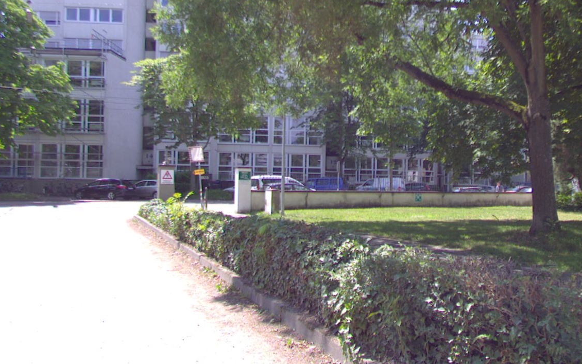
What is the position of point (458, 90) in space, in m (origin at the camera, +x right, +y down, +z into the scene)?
(3.79, -2.02, 11.19)

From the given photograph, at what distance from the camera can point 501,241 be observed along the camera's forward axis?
9604mm

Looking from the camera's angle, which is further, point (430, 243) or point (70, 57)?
point (70, 57)

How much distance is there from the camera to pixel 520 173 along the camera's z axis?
538 inches

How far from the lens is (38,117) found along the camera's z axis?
36.1 metres

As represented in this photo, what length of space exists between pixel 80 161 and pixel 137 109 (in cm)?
849

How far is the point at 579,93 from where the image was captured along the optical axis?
1378cm

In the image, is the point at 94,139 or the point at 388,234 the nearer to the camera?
the point at 388,234

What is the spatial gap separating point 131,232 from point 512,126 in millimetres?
10738

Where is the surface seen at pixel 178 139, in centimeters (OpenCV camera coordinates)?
(-866, -331, 4226)

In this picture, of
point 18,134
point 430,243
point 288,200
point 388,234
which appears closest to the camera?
point 430,243

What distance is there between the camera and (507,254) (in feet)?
26.9

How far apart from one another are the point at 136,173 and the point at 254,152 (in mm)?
11323

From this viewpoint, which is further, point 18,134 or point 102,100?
point 102,100

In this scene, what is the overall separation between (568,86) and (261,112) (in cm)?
919

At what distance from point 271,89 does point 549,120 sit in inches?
290

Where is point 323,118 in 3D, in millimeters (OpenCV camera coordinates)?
(3470, -6352, 52893)

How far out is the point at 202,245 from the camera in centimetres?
923

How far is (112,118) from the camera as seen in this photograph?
46.3 m

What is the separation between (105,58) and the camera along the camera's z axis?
45499 millimetres

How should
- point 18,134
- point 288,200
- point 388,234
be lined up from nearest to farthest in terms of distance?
1. point 388,234
2. point 288,200
3. point 18,134

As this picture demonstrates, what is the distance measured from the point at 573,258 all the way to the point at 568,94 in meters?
8.39

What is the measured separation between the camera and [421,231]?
41.1 ft
